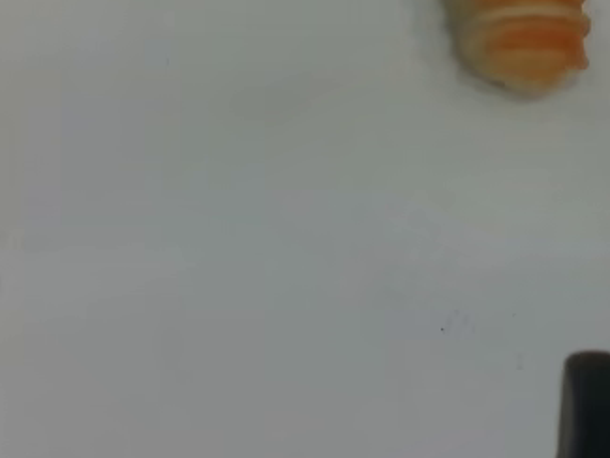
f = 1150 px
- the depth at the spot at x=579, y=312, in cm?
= 48.6
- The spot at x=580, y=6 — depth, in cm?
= 50.6
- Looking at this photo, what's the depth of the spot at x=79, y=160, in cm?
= 50.4
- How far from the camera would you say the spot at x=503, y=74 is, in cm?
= 49.9
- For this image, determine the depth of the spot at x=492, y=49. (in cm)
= 49.3
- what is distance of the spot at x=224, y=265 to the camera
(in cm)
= 49.0
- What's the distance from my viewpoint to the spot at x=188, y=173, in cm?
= 50.3
